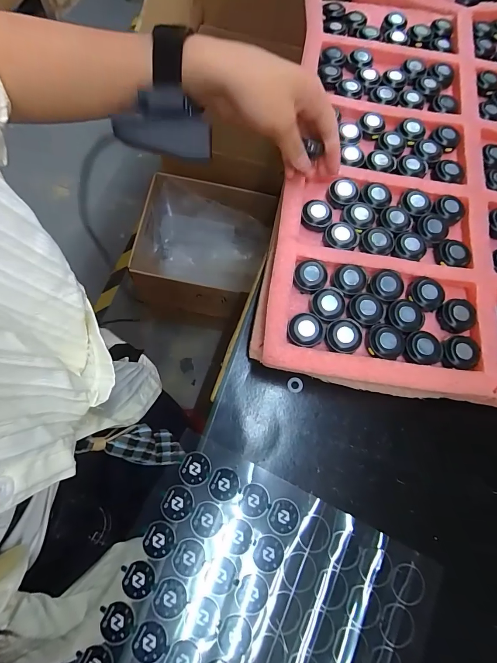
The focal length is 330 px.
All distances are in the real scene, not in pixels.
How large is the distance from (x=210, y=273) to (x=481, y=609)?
35.21 inches

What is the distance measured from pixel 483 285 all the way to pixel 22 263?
0.37 m

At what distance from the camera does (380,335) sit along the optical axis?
0.904 feet

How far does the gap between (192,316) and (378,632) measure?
0.90 metres

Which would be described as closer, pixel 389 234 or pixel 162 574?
pixel 162 574

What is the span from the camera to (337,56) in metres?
0.38

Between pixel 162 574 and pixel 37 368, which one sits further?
pixel 162 574

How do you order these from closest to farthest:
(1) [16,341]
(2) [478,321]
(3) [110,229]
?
(1) [16,341], (2) [478,321], (3) [110,229]

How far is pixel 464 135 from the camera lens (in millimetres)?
355

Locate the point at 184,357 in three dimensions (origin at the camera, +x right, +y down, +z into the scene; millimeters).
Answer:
(-200, 83, 1043)

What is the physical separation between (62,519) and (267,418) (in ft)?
0.70

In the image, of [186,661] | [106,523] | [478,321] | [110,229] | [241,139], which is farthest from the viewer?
[110,229]

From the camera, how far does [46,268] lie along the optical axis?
0.24 meters

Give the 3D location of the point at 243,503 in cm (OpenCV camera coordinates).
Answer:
(-0.4, 14.1, 27.3)

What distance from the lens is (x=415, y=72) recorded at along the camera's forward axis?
1.251 ft

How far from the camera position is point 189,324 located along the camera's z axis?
1.06m

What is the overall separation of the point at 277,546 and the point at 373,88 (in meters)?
0.47

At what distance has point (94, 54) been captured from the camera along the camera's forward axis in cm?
23.0

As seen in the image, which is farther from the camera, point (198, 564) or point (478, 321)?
point (478, 321)

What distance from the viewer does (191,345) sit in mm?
1055

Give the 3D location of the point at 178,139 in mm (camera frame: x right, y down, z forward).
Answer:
(-52, -142, 247)

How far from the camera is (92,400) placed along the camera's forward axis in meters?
0.28

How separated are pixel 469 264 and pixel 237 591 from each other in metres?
0.34
